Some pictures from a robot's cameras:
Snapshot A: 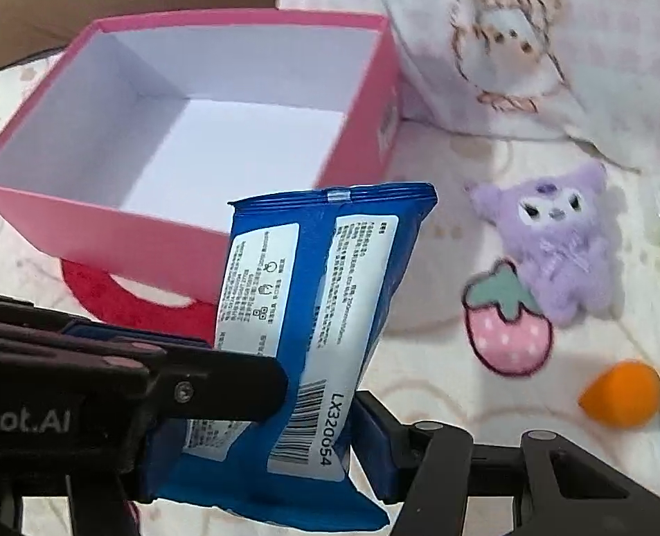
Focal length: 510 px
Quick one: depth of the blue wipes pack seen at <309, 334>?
The camera is 14.6 cm from the blue wipes pack seen at <309, 334>.

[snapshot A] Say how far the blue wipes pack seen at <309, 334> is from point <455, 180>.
27.6 cm or so.

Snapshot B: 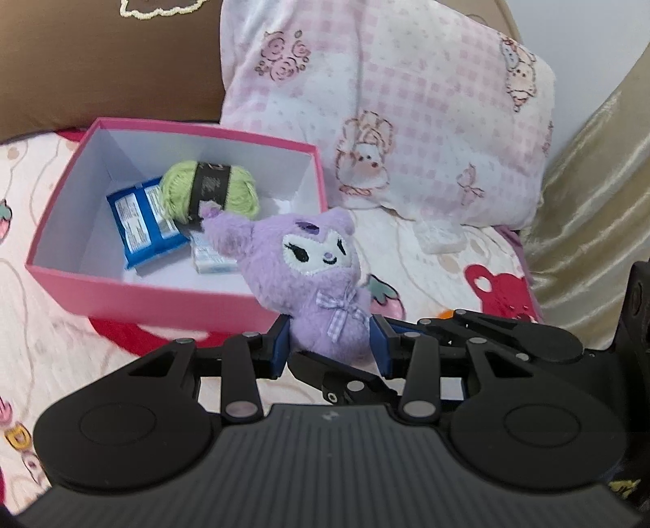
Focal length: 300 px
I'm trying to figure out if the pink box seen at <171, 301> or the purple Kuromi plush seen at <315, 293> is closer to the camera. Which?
Going with the purple Kuromi plush.

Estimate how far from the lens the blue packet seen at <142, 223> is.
Roughly 31.4 cm.

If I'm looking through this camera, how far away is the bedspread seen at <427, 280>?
Its depth is about 44.9 cm.

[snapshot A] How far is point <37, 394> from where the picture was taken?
6.5 cm from the camera.

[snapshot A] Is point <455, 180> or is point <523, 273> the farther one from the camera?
Point <455, 180> is the more distant one.

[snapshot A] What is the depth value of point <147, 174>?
Point <147, 174> sits about 44.4 cm away.

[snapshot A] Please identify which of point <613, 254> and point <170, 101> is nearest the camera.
Point <613, 254>, by the look of it.

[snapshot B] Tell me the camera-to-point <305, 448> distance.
About 4.9 cm from the camera.

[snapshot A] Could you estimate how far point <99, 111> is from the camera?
Looks like 45.4 cm.

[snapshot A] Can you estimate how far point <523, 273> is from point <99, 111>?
roughly 40.6 cm

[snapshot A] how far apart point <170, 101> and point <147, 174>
9.8 cm

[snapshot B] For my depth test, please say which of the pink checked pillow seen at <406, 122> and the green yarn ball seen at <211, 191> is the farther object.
It's the pink checked pillow.

